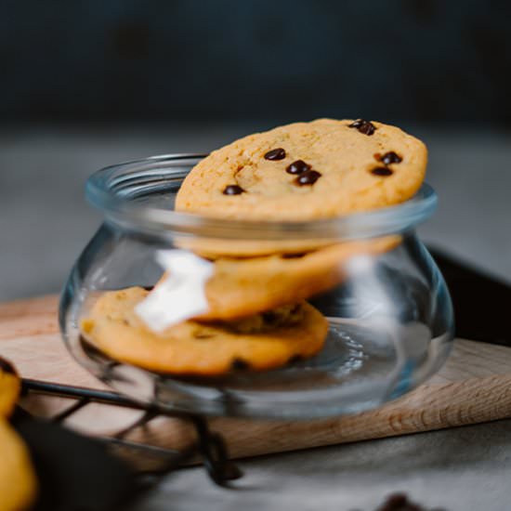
**Question:** Estimate the camera's range to the clear glass jar rim. Roughly is fine. Say it as you would aloud.
**Answer:** thirty-two centimetres

**Question:** Please verify whether the lens is less than 50 centimetres from the glass jar. Write 1 for yes and 0 for no.
**Answer:** 1

**Question:** Are the camera and the golden brown cookie seen at [306, 173] separated by more than 20 centimetres? Write 1 for yes and 0 for no.
**Answer:** 1

**Question:** which of the spot at [248, 348] and the spot at [31, 349] does the camera see from farther away
**Answer:** the spot at [31, 349]

**Question:** How far is the spot at [299, 376] from me, looking through this camera? Roughly is fine. Say it as you would aloud.
**Answer:** thirty-five centimetres

